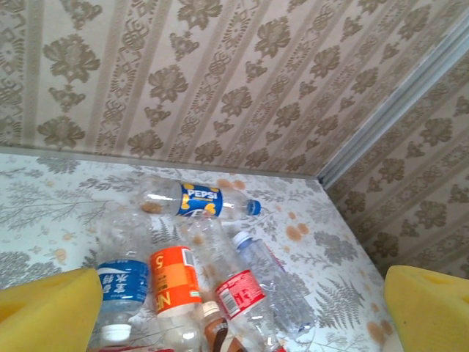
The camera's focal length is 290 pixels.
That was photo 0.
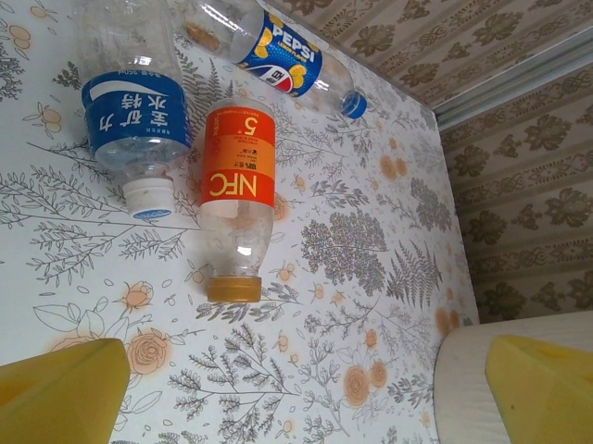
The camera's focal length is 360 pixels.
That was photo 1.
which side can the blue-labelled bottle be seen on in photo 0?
left

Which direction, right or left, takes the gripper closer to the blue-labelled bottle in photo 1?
left

